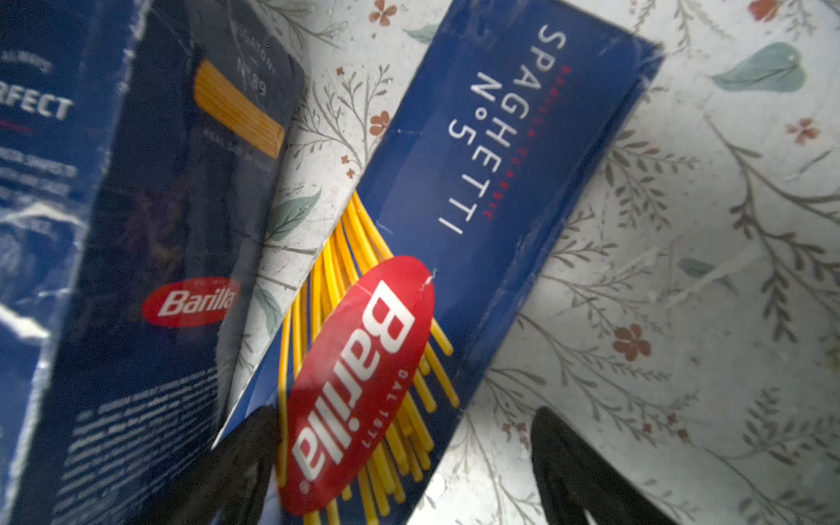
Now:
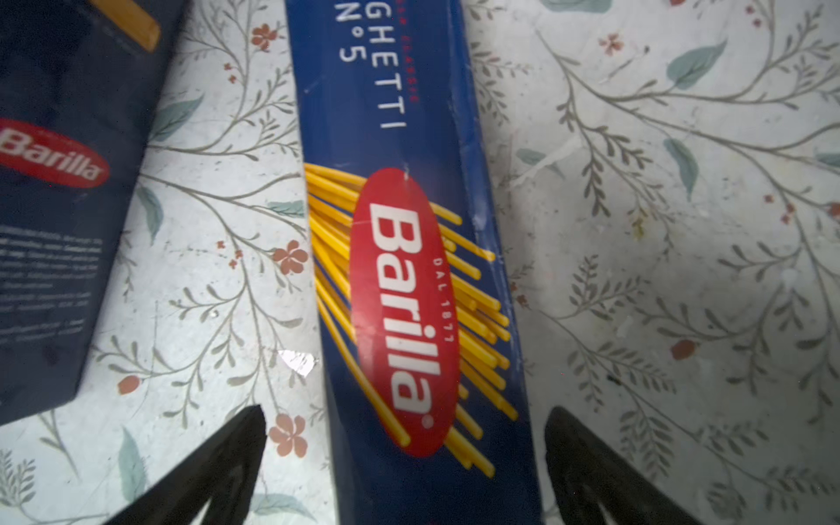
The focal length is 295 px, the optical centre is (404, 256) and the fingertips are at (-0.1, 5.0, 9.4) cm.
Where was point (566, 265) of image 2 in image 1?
[739, 397]
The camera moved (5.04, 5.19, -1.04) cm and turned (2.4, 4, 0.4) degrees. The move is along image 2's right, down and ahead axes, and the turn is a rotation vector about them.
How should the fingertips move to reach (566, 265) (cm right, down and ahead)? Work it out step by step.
Same point in image 1: (739, 397)
Lens distortion: small
With the camera's turn undone = (739, 397) rotated by (-2.4, -4, -0.4) degrees = (702, 399)
Parallax in x = 702 − 566 = 136 px
Pixels from centre = 702 − 404 = 298 px
Depth = (focal length × move right − pixels from centre × move ahead) / parallax = (295 × 5.04 − 298 × (-1.04)) / 136 = (1486.8 − (-309.92)) / 136 = 1796.72 / 136 = 13.2 cm
Right of the camera = (x − centre x) × depth / focal length = (566 − 404) × 13.2 / 295 = 7.2 cm
Down from the camera = (y − centre y) × depth / focal length = (265 − 256) × 13.2 / 295 = 0.4 cm
From the fingertips = (right, down, depth) − fingertips = (7.2, 0.4, 13.2) − (-0.1, 5.0, 9.4) = (7.3, -4.6, 3.8) cm
Is that point where the fingertips would close? no
